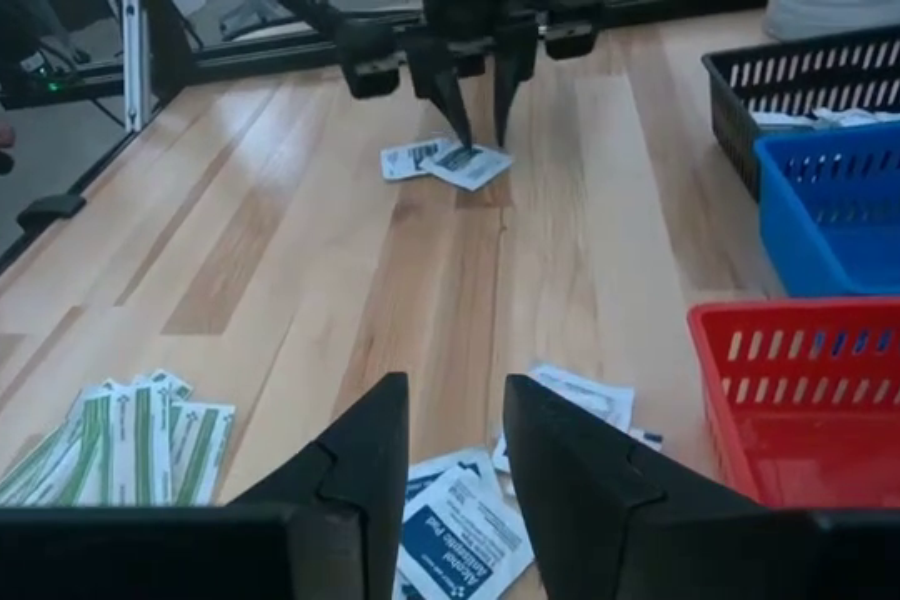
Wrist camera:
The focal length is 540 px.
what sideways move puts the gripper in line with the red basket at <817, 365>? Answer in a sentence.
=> The side-to-side move that centers the gripper on the red basket is 5.8 inches right.
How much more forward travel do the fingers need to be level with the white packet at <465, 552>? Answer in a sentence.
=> For the fingertips to be even with the white packet at <465, 552>, the arm must advance 2.5 inches.
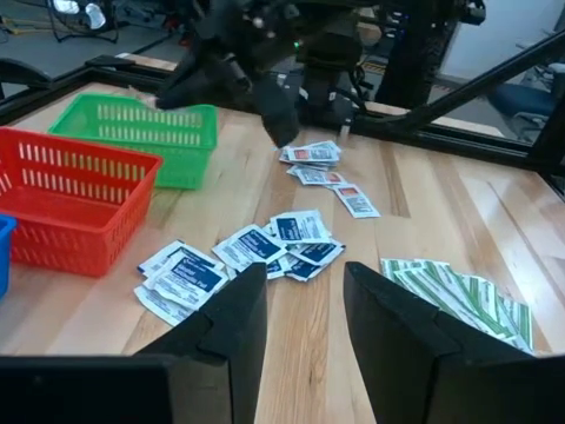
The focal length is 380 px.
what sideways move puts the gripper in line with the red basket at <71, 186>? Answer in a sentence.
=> The side-to-side move that centers the gripper on the red basket at <71, 186> is 7.9 inches left.
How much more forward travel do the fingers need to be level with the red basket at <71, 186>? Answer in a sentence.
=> For the fingertips to be even with the red basket at <71, 186>, the arm must advance 9.7 inches.
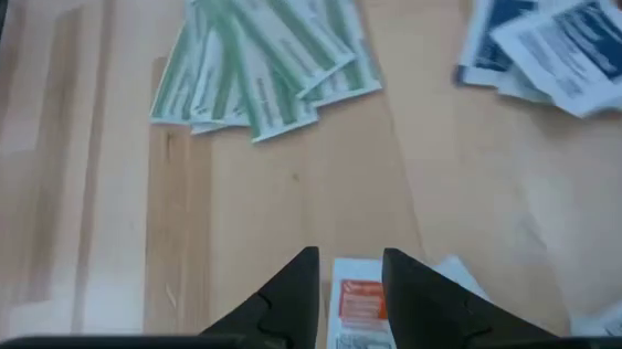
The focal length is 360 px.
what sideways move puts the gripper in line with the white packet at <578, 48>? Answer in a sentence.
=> The side-to-side move that centers the gripper on the white packet at <578, 48> is 3.8 inches right.
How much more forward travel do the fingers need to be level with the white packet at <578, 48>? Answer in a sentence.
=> For the fingertips to be even with the white packet at <578, 48>, the arm must advance 2.5 inches.
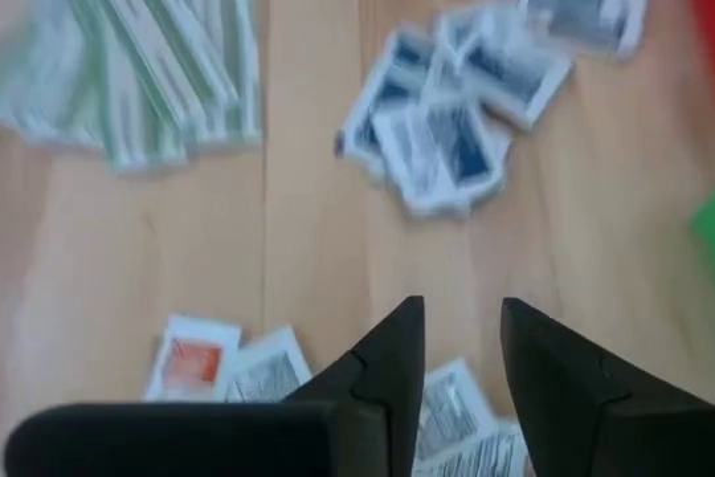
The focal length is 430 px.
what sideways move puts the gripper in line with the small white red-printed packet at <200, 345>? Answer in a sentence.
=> The side-to-side move that centers the gripper on the small white red-printed packet at <200, 345> is 3.8 inches left.
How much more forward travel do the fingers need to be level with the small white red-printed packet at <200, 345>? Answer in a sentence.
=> For the fingertips to be even with the small white red-printed packet at <200, 345>, the arm must advance 1.8 inches.
